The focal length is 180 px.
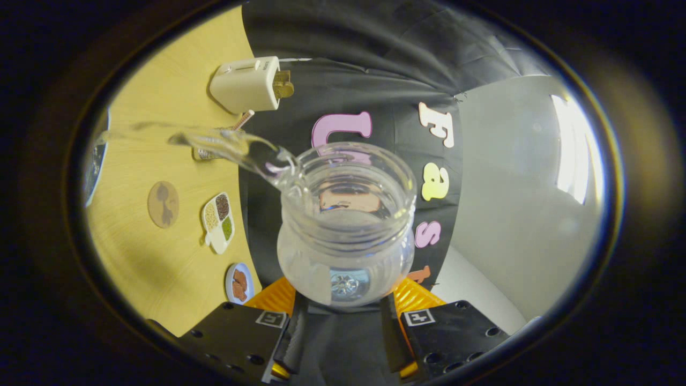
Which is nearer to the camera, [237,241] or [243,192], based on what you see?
[237,241]

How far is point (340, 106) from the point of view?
0.769 metres

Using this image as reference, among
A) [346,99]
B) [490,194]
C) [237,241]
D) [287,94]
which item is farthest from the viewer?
[490,194]

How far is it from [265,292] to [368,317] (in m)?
1.126

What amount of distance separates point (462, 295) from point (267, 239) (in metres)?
1.568

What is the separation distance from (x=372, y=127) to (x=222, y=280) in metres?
0.943

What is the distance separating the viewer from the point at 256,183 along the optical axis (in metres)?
0.691

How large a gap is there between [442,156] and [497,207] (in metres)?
0.865

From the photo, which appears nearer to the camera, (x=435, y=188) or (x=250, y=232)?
(x=250, y=232)

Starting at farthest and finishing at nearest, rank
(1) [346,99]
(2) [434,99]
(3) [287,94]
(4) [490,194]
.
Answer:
(4) [490,194]
(2) [434,99]
(1) [346,99]
(3) [287,94]

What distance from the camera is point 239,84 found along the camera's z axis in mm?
242

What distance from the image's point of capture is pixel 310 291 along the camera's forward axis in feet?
0.286

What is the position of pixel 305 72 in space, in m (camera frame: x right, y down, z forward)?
(-0.220, -0.793, 0.687)

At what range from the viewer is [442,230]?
1004mm

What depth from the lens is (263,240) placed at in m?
0.710

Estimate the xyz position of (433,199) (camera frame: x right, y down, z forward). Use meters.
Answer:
(0.521, -0.003, 0.956)

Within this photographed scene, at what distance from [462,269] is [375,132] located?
165.7 centimetres

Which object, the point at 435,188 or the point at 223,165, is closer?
the point at 223,165

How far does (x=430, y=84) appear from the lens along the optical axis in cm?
89.8

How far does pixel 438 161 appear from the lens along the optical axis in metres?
0.958

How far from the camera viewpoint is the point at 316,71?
0.703 meters

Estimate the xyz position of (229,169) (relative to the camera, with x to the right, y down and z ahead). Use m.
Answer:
(-0.365, -0.107, 0.454)

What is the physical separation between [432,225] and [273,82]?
1097 mm
